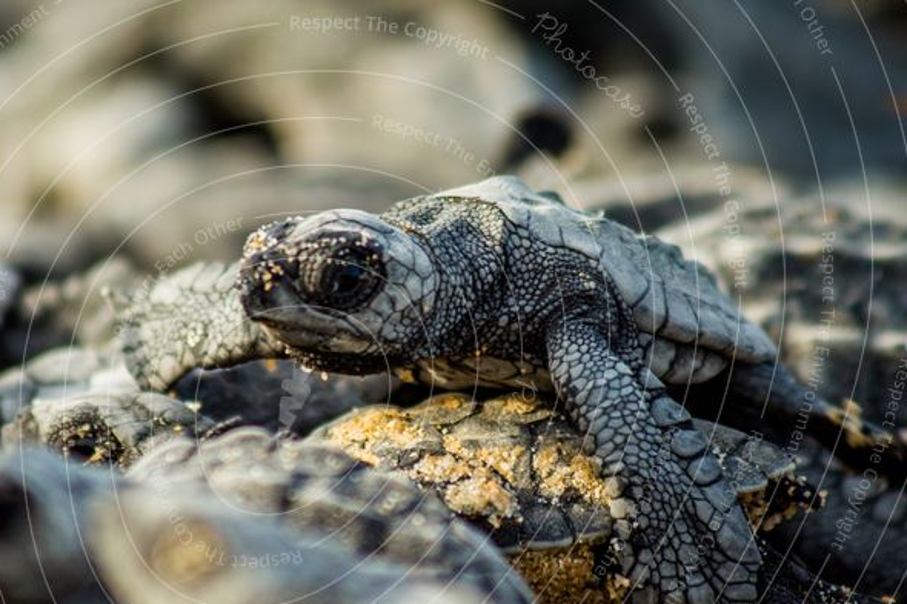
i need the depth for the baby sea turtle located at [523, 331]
About 4.6in.
